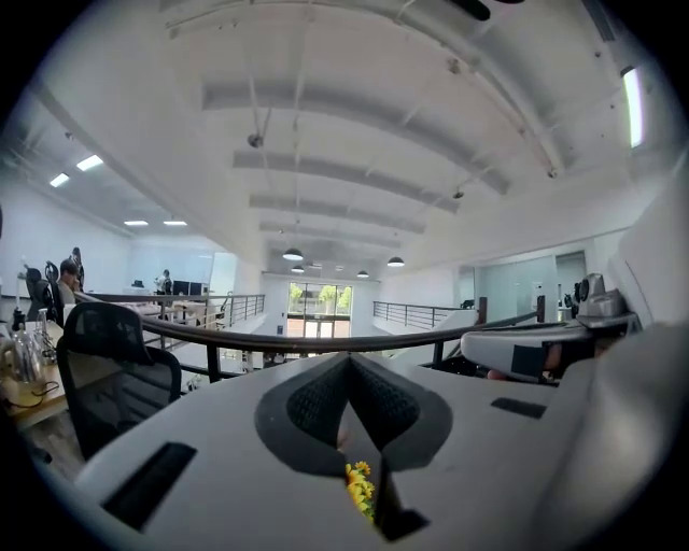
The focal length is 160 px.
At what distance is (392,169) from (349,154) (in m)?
0.985

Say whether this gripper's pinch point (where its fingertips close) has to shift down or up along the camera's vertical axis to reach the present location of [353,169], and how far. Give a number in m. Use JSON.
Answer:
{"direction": "up", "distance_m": 2.281}

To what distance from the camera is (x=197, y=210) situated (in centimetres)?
206.3

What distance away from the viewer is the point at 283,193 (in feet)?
12.738

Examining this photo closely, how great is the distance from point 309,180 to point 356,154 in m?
1.268

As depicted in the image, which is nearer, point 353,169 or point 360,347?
point 360,347

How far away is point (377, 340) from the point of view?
0.893 metres

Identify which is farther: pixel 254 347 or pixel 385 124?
pixel 385 124

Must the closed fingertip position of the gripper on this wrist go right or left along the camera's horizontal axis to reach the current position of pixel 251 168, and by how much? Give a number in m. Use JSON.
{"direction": "left", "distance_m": 1.912}

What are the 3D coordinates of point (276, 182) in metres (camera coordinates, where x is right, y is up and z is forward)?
(-1.636, 2.145, 3.411)

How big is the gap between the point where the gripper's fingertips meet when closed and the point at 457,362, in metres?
1.137

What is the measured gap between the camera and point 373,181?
3.375 m

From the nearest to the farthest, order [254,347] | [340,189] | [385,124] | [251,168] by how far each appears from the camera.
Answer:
[254,347] → [385,124] → [251,168] → [340,189]

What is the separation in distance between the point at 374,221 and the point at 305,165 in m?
2.790

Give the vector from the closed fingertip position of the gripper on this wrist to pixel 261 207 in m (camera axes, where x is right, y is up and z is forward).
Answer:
(-2.357, 1.888, 3.976)

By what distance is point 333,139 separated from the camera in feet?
7.721

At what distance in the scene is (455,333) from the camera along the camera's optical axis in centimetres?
106.0

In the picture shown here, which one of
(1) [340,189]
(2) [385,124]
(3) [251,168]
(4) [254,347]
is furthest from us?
(1) [340,189]

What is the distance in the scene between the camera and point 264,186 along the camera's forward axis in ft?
11.645

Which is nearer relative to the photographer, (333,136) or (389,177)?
(333,136)

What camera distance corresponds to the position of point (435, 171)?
288.8 cm

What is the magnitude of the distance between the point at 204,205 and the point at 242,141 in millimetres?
1328

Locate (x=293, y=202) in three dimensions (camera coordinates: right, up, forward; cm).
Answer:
(-147.7, 199.6, 432.9)

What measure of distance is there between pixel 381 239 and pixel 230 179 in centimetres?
534.0

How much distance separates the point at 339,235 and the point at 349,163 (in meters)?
3.125

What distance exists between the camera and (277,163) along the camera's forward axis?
278.8 centimetres

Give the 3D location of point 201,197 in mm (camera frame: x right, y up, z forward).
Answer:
(-2423, 1274, 2081)
